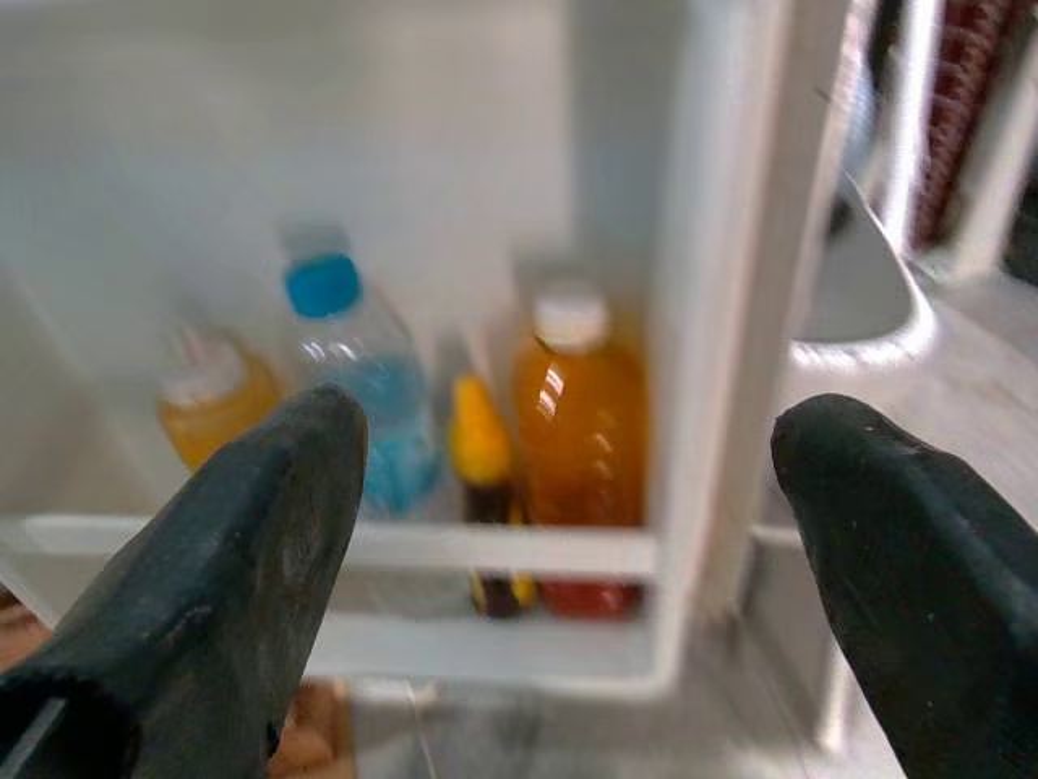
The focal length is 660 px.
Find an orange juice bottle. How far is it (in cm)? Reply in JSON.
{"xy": [218, 390], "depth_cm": 31.0}
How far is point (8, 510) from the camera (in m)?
0.334
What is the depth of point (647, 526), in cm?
29.8
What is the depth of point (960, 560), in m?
0.063
